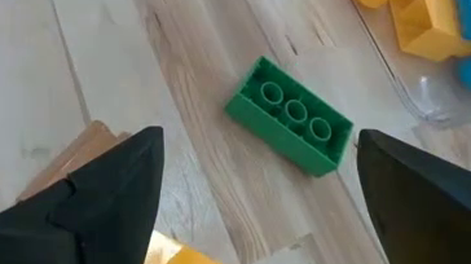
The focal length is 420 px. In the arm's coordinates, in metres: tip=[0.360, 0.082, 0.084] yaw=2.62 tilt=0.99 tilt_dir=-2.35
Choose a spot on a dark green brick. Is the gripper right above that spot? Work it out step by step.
Dark green brick: at (290, 135)
Spot straight below the gripper: (165, 229)
Gap right in the image ≈ 0.056 m
Gap up in the image ≈ 0.047 m
Image right, in the arm's axes = (cos(yaw), sin(yaw)) = (cos(2.62), sin(2.62)) = (-0.867, 0.498)
Image up, in the arm's axes = (-sin(yaw), cos(yaw)) = (-0.498, -0.867)
Move = gap right · image right + gap up · image up = 0.056 · (-0.867, 0.498) + 0.047 · (-0.498, -0.867) = (-0.072, -0.013) m
Target = tip + move = (0.360, 0.082) + (-0.072, -0.013) = (0.288, 0.069) m
Length of the move = √((-0.072)² + (-0.013)²) = 0.073 m
Lined up (within 0.02 m)? 0.073 ≥ 0.02, so no
